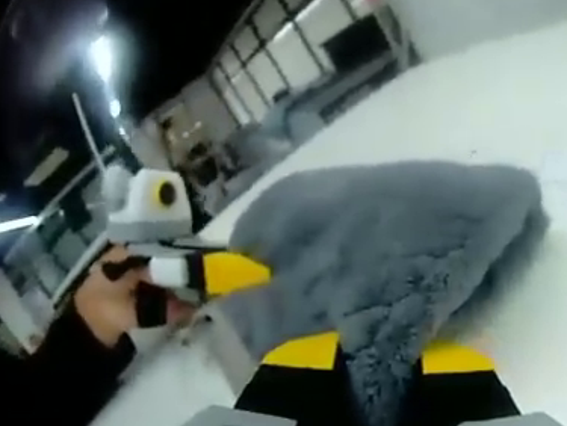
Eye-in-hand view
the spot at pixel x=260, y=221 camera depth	226 millimetres.
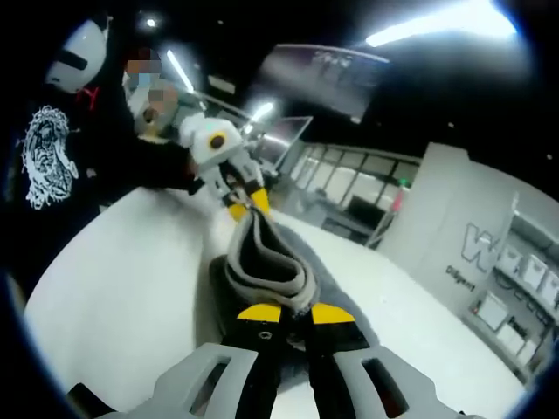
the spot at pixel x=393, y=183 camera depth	3480 millimetres.
